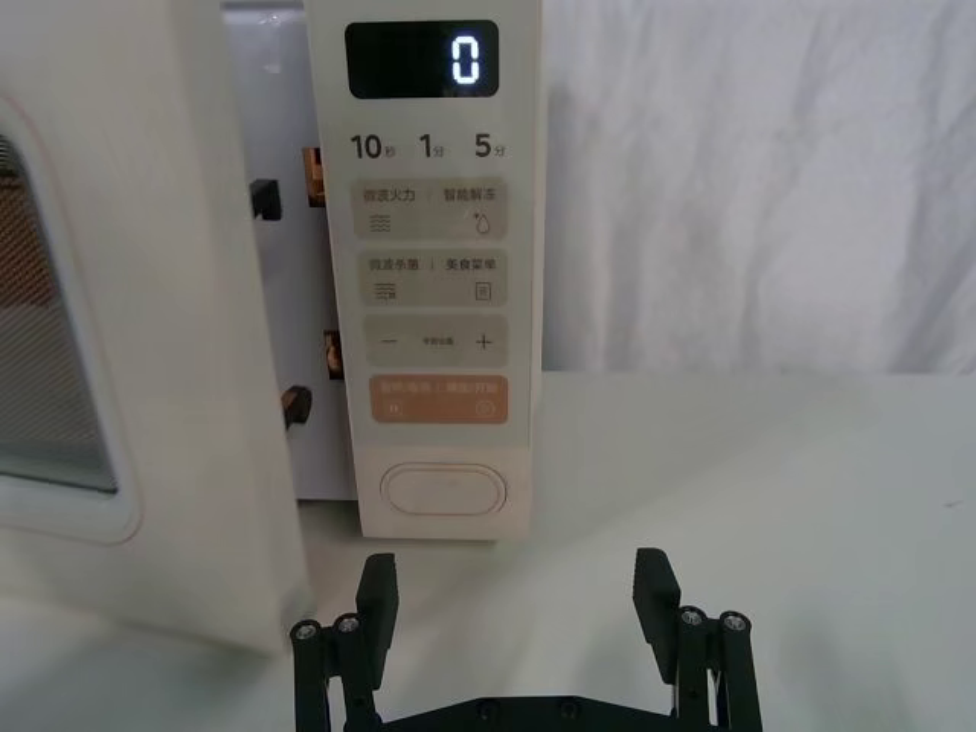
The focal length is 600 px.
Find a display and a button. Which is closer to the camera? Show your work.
Display: pixel (420, 61), depth ~ 20.7 cm
Button: pixel (441, 493), depth ~ 27.6 cm
Depths: 20.7 < 27.6
Closer to the camera: display
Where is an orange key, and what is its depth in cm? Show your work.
Location: (438, 400)
Endpoints: (371, 399), (508, 399)
Apparent size = 508 - 371 = 137 px
Actual size ~ 5.9 cm
Distance from the camera = focal length * actual size / apparent size = 600 * 5.9 / 137 = 25.8 cm
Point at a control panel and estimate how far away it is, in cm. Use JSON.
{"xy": [426, 229], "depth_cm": 22.9}
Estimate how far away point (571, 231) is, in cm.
54.6
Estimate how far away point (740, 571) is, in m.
0.286
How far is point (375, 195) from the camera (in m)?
0.225
